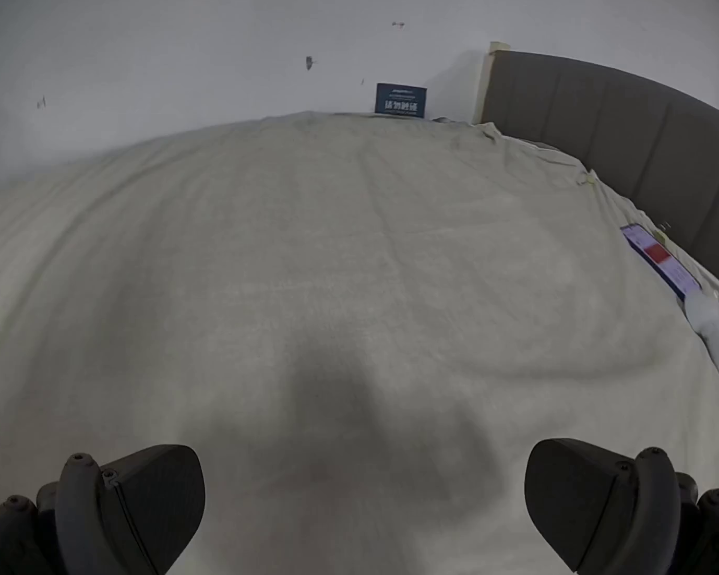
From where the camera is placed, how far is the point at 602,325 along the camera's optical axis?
204 millimetres

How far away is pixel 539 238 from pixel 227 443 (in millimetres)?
346

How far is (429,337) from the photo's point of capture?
0.615 feet

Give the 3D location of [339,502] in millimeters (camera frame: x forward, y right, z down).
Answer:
(112, -10, 98)

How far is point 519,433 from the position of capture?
0.140 meters

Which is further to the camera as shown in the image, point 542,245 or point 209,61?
point 209,61

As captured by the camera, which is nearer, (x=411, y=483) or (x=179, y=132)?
(x=411, y=483)

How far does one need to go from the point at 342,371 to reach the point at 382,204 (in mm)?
211

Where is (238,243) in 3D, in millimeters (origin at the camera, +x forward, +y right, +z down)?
(247, -107, -39)

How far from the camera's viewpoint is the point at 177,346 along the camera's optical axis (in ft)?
0.537

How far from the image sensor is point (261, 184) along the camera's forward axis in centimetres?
34.4

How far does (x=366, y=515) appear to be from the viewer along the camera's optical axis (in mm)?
108

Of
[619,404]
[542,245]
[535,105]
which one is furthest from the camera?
[535,105]

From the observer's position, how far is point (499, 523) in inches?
4.05

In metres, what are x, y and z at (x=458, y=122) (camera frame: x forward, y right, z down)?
(0.812, 0.306, -0.522)

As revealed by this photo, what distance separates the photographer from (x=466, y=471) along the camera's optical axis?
0.409ft

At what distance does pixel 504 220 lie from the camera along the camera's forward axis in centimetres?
31.7

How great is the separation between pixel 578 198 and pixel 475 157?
0.206 meters

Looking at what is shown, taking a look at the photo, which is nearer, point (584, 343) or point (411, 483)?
point (411, 483)

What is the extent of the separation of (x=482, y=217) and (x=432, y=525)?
11.96 inches

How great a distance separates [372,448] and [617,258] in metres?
0.380

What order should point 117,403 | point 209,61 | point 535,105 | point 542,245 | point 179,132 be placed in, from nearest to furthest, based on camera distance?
point 117,403 < point 542,245 < point 535,105 < point 209,61 < point 179,132

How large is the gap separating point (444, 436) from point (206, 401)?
130mm
